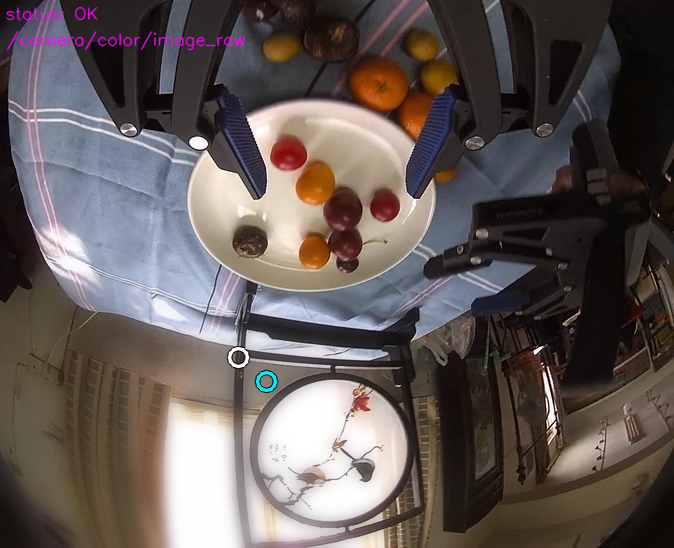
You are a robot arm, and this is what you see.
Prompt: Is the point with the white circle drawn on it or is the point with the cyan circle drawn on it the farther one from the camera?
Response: The point with the cyan circle drawn on it.

